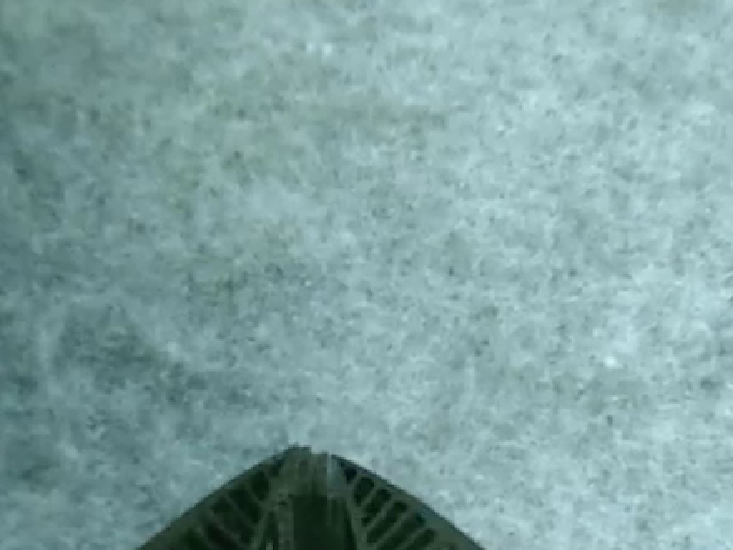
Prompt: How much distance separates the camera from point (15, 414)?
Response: Roughly 12.0 centimetres.

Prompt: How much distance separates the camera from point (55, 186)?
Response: Roughly 12.5 centimetres.

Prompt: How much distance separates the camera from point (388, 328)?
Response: Roughly 12.9 centimetres.

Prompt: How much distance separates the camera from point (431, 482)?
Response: Roughly 12.7 centimetres.

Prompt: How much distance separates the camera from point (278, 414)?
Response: Roughly 12.5 centimetres.

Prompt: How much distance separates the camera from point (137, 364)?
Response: Roughly 12.3 centimetres.

